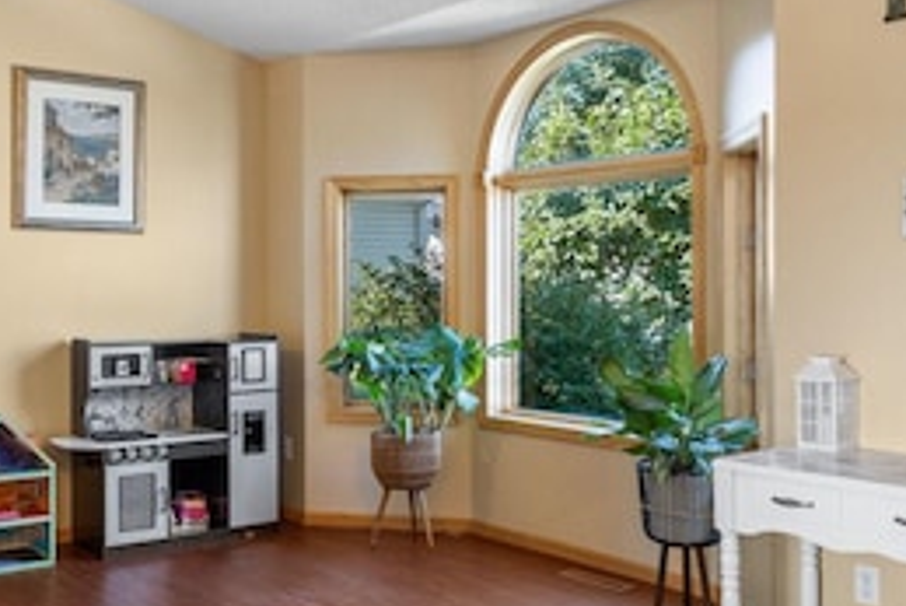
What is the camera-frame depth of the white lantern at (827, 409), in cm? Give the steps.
Edge pixels: (827, 354), (827, 452)
Real size across the line of sight ≈ 29.4 cm
Size in pixels = 452 − 354 = 98 px
Focal length ≈ 1070 px
Depth = focal length × real size / size in pixels = 1070 × 29.4 / 98 = 321.0 cm
